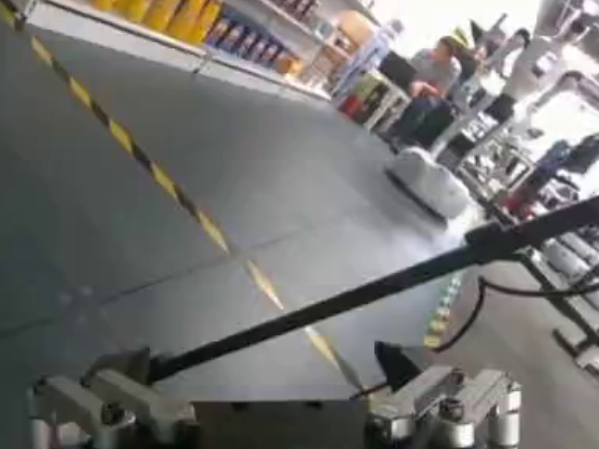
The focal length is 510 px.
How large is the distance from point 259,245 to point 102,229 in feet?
1.383

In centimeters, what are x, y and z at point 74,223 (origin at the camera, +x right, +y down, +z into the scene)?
(-34.7, -0.1, 74.9)

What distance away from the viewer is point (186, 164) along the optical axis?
1193mm

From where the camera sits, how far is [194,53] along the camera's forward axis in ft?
5.994

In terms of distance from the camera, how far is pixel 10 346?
20.39 inches

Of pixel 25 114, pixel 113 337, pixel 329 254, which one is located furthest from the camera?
pixel 329 254

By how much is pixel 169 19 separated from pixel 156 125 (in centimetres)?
55.6

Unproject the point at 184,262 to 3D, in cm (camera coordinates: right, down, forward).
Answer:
(-20.3, 6.7, 87.7)

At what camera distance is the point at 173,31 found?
1666 mm

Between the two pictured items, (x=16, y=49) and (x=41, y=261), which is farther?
(x=16, y=49)

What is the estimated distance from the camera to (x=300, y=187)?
165.1cm

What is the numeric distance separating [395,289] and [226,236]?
0.618m

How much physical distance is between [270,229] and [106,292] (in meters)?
0.592

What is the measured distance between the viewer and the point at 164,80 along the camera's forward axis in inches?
61.53

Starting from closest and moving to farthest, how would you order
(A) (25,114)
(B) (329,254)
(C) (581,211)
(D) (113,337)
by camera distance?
(C) (581,211) < (D) (113,337) < (A) (25,114) < (B) (329,254)

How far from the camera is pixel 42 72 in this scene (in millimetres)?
1047

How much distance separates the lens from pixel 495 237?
464mm

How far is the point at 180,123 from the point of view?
136.4 cm

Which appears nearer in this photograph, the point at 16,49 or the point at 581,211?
the point at 581,211

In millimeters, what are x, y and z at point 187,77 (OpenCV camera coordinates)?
(-393, -515, 1753)

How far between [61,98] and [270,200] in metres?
0.589

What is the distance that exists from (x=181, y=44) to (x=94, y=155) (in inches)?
36.86
